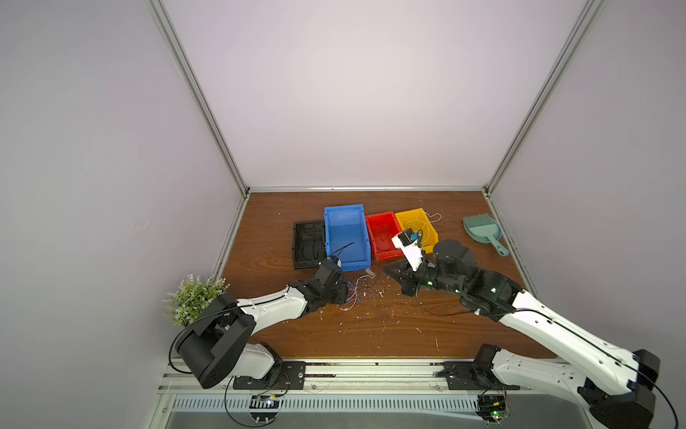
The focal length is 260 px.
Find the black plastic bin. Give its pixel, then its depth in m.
(309, 238), 1.067 m
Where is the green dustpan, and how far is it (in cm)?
(477, 226), 108.4 cm
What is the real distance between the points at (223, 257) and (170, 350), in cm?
67.9
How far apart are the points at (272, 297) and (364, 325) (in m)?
0.396
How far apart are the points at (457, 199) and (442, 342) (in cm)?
64.8
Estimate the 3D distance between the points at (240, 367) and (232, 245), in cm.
61.7
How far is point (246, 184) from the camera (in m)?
1.281
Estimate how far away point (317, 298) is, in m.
0.663
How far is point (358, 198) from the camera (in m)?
1.208
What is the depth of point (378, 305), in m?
0.882
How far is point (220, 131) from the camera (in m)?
1.037
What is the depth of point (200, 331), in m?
0.450
